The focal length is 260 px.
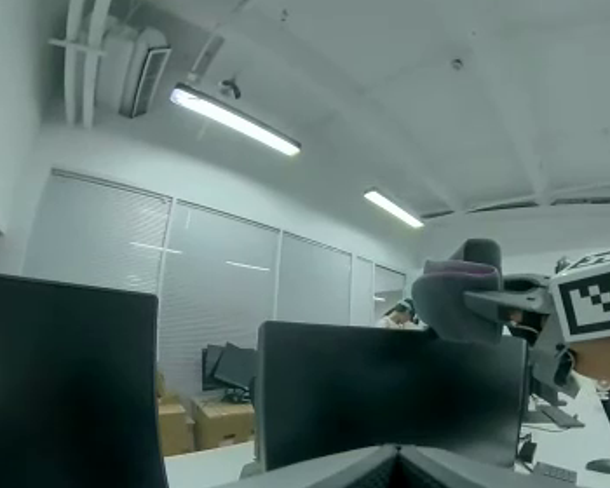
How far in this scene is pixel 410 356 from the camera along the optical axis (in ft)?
0.909

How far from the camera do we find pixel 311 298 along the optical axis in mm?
3305

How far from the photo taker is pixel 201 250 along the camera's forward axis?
2725 mm

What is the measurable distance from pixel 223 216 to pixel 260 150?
97.4 centimetres

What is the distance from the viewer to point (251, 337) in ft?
9.090

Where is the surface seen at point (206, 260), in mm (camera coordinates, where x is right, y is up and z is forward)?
(-978, -137, 2728)

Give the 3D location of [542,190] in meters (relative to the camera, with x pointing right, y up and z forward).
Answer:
(3.237, 1.008, 2.854)

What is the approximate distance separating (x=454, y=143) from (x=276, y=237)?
2.508 m

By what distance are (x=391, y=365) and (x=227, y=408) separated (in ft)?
7.311

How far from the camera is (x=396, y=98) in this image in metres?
2.729

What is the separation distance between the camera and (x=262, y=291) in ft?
9.757

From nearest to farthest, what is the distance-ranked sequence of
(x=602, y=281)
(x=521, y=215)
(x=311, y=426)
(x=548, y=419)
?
(x=602, y=281) < (x=311, y=426) < (x=548, y=419) < (x=521, y=215)

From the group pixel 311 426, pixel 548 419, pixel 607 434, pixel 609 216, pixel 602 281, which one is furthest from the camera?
pixel 609 216

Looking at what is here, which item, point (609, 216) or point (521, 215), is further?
point (521, 215)

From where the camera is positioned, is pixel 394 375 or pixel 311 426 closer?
pixel 311 426

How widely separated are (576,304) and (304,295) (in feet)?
10.431

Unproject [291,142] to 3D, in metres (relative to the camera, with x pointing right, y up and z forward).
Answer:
(-0.145, 0.947, 2.573)

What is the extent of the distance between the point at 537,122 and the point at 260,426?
3.549 meters

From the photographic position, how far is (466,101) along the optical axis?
8.011 ft

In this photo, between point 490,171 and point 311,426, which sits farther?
point 490,171

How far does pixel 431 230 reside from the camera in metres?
4.743

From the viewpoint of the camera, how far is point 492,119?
2495mm

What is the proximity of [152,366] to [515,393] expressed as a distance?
0.596 metres
